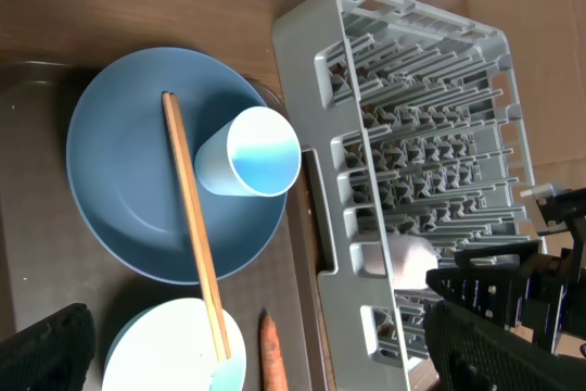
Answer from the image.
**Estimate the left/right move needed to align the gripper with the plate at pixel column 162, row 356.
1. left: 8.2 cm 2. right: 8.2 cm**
1

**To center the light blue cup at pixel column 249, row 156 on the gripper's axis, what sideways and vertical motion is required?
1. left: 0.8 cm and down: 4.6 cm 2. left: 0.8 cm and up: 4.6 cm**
1

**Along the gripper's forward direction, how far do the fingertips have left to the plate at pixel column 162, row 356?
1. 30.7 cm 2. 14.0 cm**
2

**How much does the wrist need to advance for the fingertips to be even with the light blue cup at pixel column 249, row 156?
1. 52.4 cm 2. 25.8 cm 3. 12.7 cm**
2

